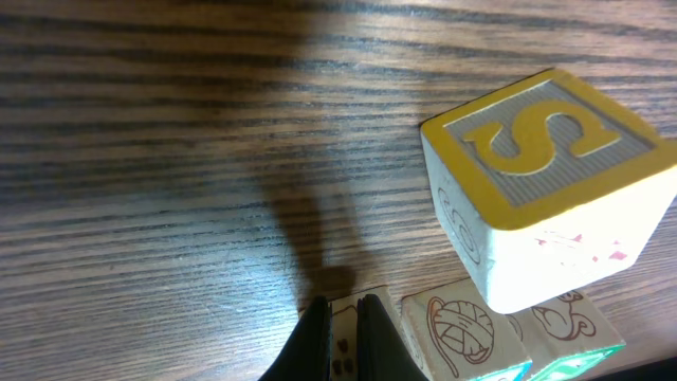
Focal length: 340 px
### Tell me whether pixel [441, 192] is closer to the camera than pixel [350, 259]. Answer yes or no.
Yes.

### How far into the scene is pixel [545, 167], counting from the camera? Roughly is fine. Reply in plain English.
It's about 2 in away.

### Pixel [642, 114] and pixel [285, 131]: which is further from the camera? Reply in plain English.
Probably pixel [642, 114].

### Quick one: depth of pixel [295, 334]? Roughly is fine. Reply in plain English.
It's 3 in away.

